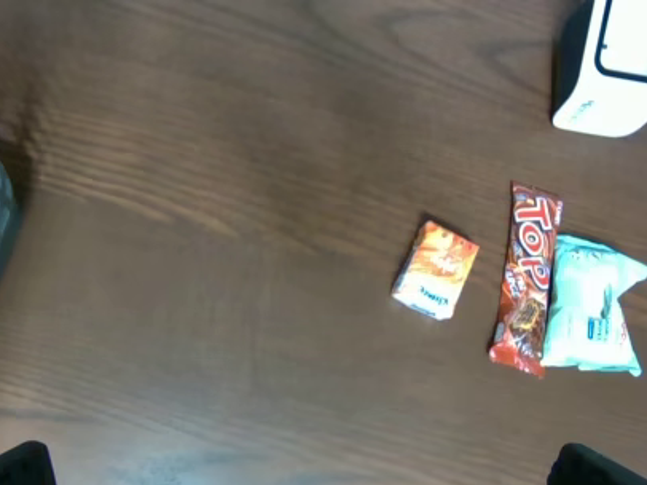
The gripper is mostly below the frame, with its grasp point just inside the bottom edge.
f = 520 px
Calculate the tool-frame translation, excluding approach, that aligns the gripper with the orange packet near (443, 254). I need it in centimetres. 12.8 to the right; 10.4 down
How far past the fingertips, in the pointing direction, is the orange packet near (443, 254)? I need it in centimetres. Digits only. 35.6
